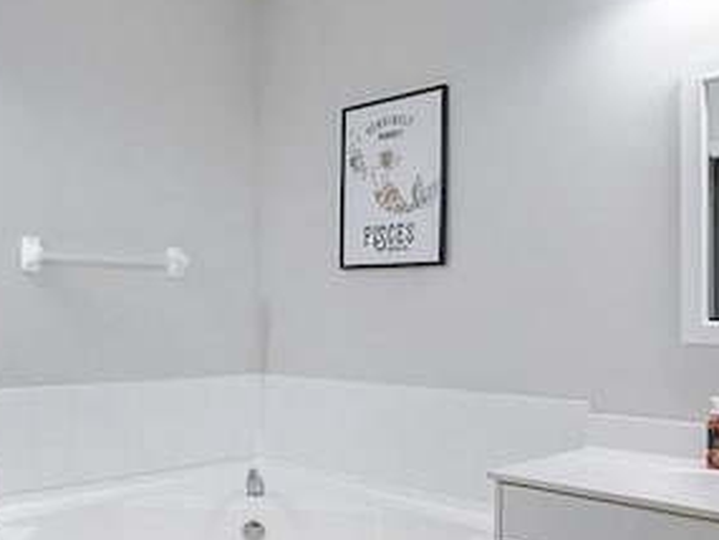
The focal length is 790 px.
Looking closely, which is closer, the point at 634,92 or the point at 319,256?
the point at 634,92

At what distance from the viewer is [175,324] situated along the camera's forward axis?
294cm

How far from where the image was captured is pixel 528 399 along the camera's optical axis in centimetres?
246

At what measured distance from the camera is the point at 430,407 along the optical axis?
2.67m

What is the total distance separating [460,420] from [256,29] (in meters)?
1.80

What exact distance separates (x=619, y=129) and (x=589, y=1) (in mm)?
388

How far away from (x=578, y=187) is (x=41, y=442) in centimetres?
185

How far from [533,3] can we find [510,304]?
905mm

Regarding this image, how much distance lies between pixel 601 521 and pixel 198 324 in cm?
170

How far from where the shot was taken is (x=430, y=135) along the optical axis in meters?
2.75

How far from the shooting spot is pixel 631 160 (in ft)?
7.65

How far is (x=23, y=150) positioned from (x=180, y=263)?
69 centimetres

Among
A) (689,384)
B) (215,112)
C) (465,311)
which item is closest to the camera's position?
(689,384)

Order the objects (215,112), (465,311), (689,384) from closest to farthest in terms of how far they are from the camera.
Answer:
(689,384) < (465,311) < (215,112)

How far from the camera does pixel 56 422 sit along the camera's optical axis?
8.31 ft

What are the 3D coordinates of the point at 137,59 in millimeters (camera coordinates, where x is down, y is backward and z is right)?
(-772, -2883, -825)

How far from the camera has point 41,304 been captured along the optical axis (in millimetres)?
2538

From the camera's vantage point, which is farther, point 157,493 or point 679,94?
point 157,493

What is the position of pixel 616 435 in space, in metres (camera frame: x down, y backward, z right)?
(0.46, -2.29, 0.69)

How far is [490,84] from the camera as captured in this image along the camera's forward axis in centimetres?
263

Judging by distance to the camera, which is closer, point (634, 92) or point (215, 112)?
point (634, 92)

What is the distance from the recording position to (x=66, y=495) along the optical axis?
2502 millimetres

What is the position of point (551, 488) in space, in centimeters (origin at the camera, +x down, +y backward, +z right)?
(51, -191, 44)
